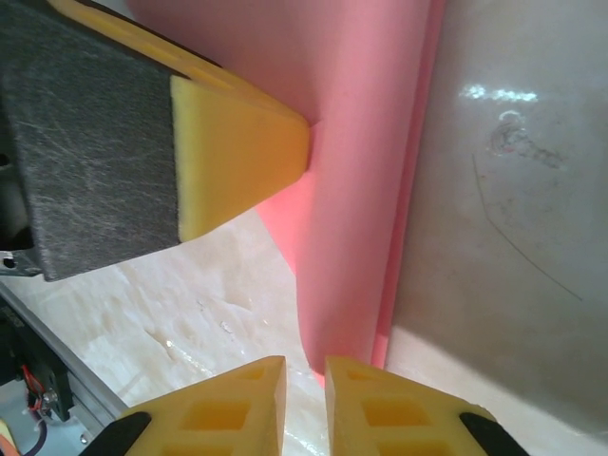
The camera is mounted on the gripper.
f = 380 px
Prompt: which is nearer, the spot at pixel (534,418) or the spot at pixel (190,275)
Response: The spot at pixel (534,418)

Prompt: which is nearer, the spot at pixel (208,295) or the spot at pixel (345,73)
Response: The spot at pixel (345,73)

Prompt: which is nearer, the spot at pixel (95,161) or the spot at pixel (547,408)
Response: The spot at pixel (95,161)

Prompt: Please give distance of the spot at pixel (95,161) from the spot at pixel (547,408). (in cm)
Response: About 11.0 cm

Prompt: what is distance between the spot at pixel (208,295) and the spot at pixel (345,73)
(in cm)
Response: About 10.5 cm

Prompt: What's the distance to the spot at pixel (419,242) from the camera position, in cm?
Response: About 9.3 cm

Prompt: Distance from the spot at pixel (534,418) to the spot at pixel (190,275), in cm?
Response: About 12.8 cm

